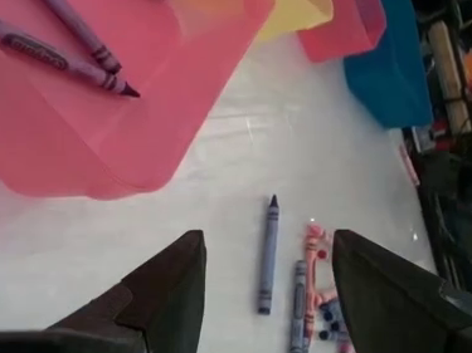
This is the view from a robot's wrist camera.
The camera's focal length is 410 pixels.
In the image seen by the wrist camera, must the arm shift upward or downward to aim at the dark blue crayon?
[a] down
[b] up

a

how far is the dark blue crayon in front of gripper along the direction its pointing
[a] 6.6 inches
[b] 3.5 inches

a

